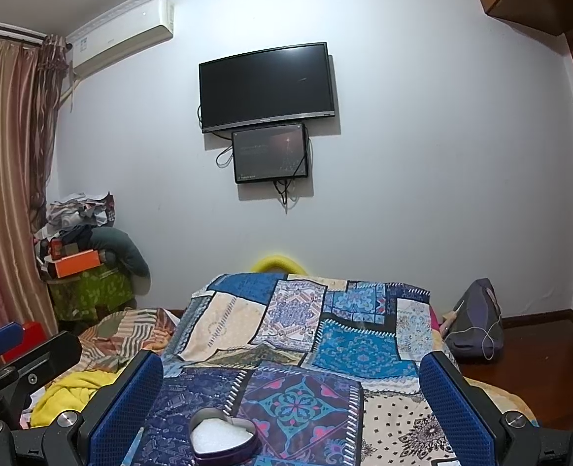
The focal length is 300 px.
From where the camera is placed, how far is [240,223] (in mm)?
1740

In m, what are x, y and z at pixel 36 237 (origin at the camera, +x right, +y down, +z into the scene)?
(-1.730, -0.032, 1.587)

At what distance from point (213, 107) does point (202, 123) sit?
0.110 metres

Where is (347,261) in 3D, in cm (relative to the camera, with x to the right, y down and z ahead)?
(33.8, 15.6, 167.3)

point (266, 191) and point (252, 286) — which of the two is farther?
point (266, 191)

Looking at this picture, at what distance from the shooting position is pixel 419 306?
34.14 inches

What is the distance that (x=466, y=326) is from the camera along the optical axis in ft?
4.319

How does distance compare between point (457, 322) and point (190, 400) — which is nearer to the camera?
point (190, 400)

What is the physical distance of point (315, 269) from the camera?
171.3cm

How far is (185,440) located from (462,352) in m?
1.391

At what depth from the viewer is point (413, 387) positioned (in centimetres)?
47.3

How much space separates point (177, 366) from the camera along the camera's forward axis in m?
0.573

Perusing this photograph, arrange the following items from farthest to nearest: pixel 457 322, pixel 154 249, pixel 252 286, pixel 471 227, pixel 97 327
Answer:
pixel 154 249 > pixel 471 227 > pixel 457 322 > pixel 97 327 > pixel 252 286

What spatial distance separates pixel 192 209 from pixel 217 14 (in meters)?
1.301

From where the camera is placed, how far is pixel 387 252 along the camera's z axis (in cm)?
162.4

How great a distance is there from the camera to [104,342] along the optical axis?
3.401ft

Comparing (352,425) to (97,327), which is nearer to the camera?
(352,425)

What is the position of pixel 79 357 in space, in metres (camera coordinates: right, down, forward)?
(-0.109, 0.061, 0.121)

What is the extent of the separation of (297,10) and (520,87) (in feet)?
4.670

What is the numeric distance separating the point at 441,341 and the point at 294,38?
168.2 centimetres

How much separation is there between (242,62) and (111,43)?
3.349 ft

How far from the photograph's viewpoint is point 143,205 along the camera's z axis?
182.2 cm

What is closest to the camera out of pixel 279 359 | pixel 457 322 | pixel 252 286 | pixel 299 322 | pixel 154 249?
pixel 279 359
